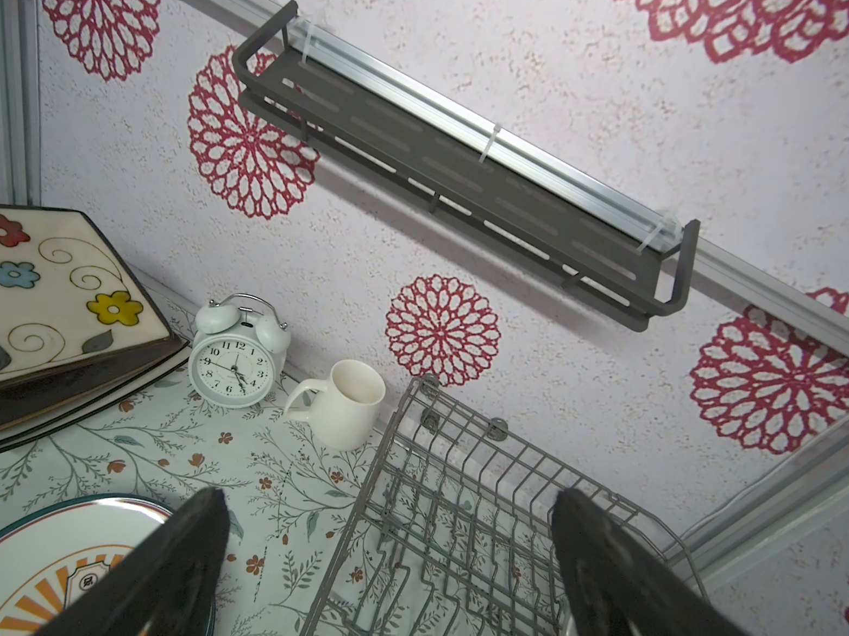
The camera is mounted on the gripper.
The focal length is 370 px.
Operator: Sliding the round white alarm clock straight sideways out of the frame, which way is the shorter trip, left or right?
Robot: left
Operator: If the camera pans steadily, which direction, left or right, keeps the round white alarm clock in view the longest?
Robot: left
